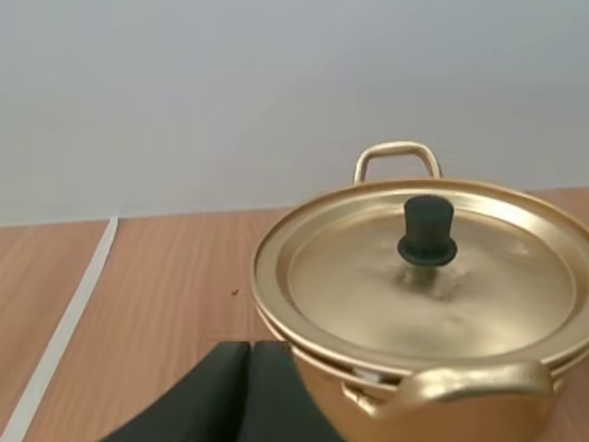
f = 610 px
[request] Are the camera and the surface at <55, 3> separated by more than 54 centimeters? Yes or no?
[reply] no
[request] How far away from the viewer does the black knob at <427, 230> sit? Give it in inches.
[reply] about 10.7 inches
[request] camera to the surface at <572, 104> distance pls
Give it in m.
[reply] about 0.461 meters
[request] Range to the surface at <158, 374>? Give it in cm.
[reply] about 33.8 centimeters
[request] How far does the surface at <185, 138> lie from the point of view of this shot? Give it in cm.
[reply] about 47.3 centimeters
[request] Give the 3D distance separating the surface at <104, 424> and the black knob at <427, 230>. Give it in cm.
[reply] about 18.9 centimeters
